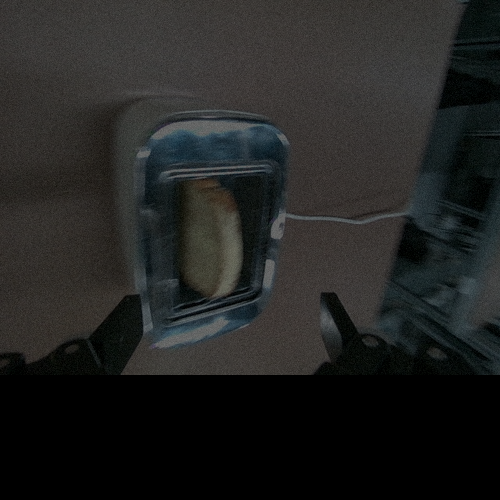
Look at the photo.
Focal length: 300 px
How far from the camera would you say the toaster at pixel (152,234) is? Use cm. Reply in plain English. 26.1 cm.
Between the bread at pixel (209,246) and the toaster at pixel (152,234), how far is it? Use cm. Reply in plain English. It comes to 5.1 cm.
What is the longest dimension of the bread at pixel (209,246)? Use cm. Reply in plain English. 10.8 cm end to end.
